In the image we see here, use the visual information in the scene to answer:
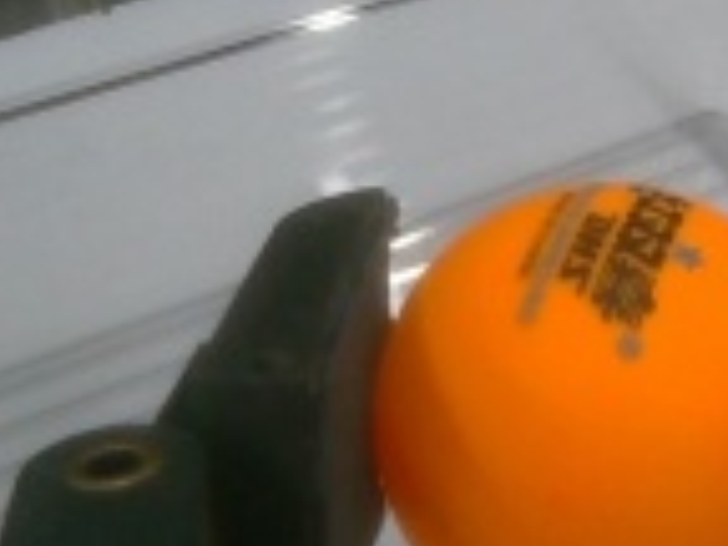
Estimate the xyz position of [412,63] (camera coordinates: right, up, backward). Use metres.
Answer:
(0.011, 0.046, -0.239)

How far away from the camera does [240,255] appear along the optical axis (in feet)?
0.87

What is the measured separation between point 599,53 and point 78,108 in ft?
0.40

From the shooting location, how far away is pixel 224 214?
25.4cm

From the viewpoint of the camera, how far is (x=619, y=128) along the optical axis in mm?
288

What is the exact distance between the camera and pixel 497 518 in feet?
0.24

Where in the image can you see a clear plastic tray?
[194, 139]

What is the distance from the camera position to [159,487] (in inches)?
2.66

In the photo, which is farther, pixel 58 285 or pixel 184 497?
pixel 58 285

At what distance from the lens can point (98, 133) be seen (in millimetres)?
220

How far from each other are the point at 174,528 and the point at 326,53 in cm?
17.3

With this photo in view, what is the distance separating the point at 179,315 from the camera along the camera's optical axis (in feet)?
0.87

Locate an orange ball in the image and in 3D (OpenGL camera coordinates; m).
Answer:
(609, 417), at (0.016, -0.009, -0.068)

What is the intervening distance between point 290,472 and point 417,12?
0.558 ft

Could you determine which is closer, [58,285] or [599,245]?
[599,245]

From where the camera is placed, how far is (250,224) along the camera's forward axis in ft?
0.85

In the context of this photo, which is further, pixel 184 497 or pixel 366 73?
pixel 366 73

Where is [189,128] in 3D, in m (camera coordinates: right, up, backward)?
(-0.035, 0.030, -0.229)

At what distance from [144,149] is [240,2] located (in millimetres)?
124
